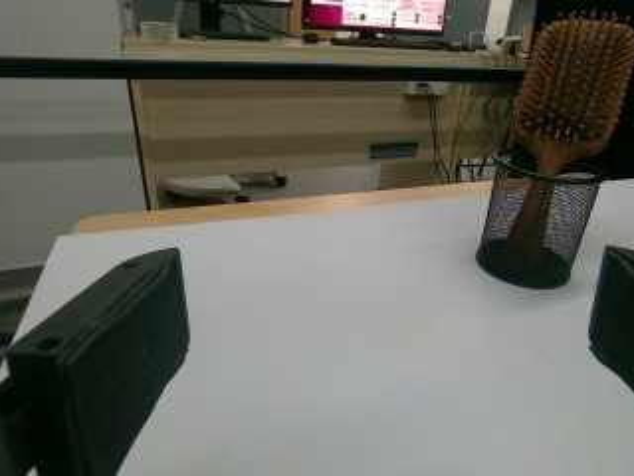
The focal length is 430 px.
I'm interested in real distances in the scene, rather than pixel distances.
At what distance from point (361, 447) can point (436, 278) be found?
184 mm

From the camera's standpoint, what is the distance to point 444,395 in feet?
0.81

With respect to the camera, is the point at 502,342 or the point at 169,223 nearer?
the point at 502,342

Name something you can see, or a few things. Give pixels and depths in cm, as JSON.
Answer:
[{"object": "wooden desk", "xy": [317, 110], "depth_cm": 150.3}, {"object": "hairbrush", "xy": [577, 90], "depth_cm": 34.6}]

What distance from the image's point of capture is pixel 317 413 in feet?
0.77

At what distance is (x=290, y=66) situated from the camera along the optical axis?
42.94 inches

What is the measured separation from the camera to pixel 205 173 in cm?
148.5

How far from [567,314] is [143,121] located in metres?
1.32

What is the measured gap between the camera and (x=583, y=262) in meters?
0.40

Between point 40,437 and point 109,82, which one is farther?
point 109,82

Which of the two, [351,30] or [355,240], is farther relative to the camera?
[351,30]

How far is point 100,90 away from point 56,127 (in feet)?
0.53

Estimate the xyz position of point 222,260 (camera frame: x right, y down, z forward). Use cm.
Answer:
(-8.2, 2.0, 38.4)

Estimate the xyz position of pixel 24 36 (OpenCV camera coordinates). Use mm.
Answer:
(-735, -507, 1120)

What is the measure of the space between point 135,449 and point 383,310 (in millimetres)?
183

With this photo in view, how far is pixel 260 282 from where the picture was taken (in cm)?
35.3

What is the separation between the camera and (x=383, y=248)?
16.17 inches

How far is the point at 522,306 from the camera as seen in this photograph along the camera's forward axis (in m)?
0.33
